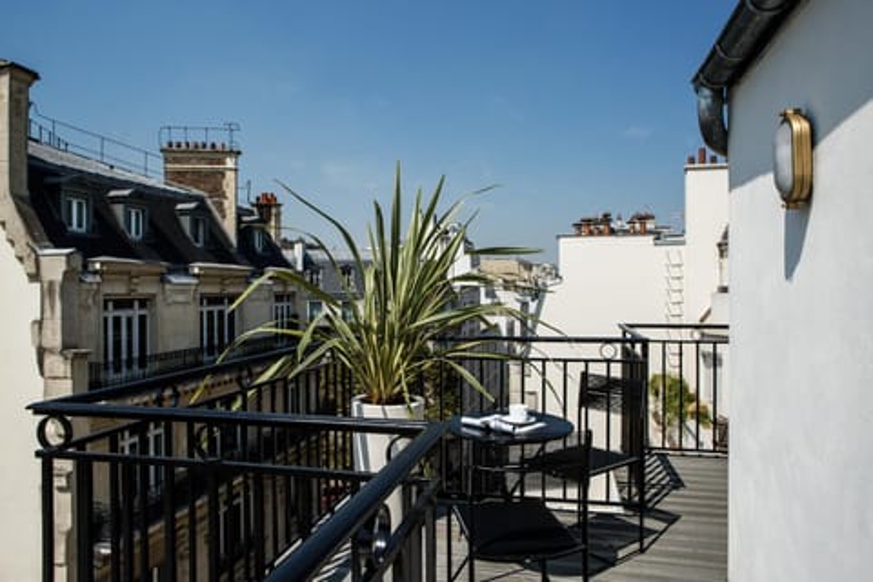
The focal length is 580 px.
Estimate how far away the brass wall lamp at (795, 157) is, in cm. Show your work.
Edge pixels: (793, 108), (793, 208)
Physical size ≈ 28.6 cm
Size in pixels = 208 - 108 = 100 px
Distance from the camera = focal length * physical size / size in pixels = 580 * 28.6 / 100 = 165.9 cm
